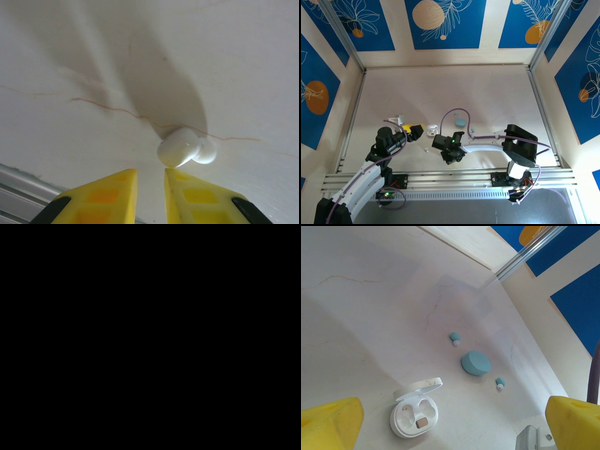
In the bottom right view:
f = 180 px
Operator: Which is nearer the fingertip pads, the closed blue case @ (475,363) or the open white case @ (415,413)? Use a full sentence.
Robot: Between the open white case @ (415,413) and the closed blue case @ (475,363), the end-of-arm tool is nearest to the open white case.
